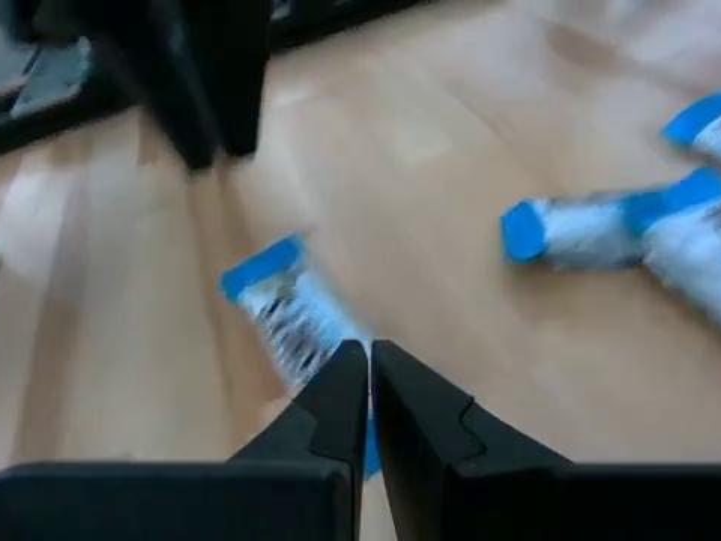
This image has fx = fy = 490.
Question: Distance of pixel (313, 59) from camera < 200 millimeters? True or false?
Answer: False

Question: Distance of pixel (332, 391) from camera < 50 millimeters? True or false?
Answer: False

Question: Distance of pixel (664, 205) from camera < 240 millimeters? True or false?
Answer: True

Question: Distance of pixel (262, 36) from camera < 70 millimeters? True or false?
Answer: False

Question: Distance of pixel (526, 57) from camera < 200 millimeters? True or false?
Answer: False

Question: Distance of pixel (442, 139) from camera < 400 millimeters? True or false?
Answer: True

